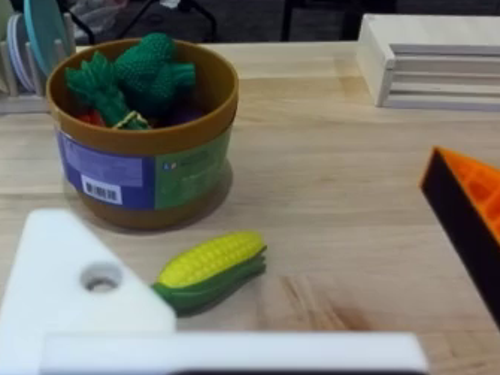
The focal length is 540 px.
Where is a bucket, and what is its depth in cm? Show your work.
Location: (142, 174)
Endpoints: (57, 133), (229, 133)
Span in pixels = 229 - 57 = 172 px
True span: about 11.9 cm
Depth = focal length * true span / span in pixels = 540 * 11.9 / 172 = 37.4 cm
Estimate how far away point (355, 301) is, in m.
0.355
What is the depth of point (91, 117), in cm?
41.0
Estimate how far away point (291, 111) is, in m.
0.540
